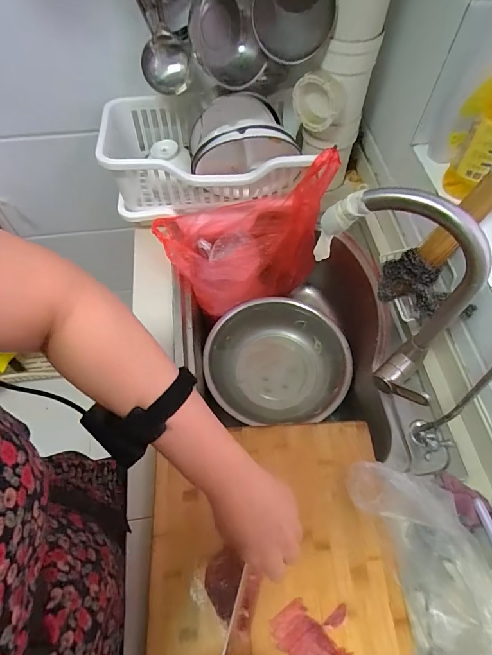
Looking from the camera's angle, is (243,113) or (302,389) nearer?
(243,113)

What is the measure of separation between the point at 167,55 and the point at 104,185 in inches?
16.26

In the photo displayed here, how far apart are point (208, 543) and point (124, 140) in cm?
83.8

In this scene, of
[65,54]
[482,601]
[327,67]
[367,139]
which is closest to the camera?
[482,601]

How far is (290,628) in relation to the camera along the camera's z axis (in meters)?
0.451

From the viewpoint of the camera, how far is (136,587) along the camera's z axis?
49.3 cm

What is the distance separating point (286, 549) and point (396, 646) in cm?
23.4

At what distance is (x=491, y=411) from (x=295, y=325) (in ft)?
1.380

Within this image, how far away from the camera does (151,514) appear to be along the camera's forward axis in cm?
53.5

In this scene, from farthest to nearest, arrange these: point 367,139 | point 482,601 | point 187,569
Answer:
point 367,139
point 187,569
point 482,601

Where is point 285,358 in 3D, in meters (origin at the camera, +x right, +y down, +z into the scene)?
(0.093, 0.072, 0.870)

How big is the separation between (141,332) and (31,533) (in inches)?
6.47

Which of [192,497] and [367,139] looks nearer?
[192,497]

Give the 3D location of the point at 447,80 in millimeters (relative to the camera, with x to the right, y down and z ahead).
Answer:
(329, -403, 601)

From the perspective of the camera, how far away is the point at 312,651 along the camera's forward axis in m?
0.437

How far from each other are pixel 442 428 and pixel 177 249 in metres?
0.572

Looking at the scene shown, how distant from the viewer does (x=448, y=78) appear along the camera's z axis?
1.968ft

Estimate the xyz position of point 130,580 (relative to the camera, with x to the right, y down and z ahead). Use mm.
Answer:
(-154, 336, 492)

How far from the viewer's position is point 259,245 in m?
0.768

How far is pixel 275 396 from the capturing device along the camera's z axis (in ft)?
2.750

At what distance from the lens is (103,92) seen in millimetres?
804

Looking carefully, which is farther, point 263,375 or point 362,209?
point 263,375

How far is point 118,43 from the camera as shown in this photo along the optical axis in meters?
0.736
